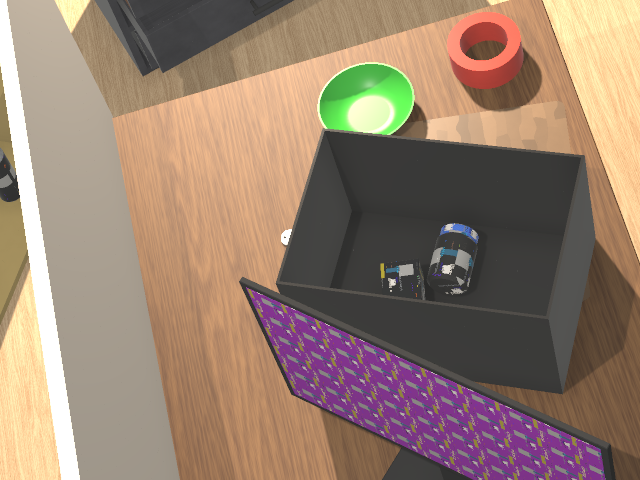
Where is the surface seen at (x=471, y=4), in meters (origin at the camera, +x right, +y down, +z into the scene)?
(0.311, -0.484, 3.781)

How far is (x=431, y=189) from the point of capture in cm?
270.8

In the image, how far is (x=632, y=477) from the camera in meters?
2.510

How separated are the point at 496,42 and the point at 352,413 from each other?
29.59 inches

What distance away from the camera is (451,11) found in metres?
3.782

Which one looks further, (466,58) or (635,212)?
(635,212)

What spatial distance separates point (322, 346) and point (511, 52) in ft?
2.440

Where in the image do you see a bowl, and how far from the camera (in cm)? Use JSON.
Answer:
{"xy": [366, 99], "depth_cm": 292.6}

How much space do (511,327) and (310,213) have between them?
1.154 ft

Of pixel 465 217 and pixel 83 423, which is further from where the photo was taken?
pixel 465 217

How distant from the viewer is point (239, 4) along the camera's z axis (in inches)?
141.91

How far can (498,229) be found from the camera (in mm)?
2754

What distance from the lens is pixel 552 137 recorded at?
111.18 inches

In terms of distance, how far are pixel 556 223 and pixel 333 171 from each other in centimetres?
33.6

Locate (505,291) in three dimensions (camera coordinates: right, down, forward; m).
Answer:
(0.272, 0.075, 2.696)

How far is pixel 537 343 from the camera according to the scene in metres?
2.479

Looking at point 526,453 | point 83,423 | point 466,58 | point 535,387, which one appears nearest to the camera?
point 83,423

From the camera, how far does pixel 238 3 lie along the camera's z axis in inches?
141.77
